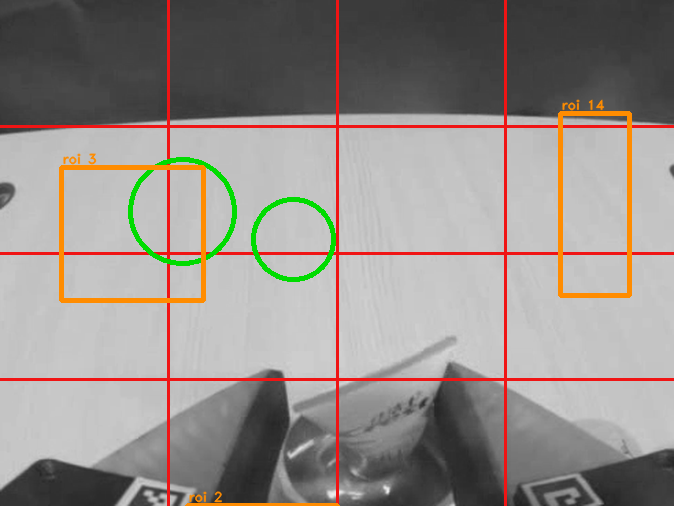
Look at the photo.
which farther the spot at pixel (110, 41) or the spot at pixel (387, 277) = spot at pixel (110, 41)
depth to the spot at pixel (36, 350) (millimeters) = 297
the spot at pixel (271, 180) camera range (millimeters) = 461
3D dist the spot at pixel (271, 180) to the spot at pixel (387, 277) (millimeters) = 185
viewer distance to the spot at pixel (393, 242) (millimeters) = 400
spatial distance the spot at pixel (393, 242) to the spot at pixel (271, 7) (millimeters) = 368
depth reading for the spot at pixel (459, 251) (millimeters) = 391
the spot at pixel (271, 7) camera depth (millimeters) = 461
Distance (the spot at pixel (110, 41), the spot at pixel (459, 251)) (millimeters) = 556
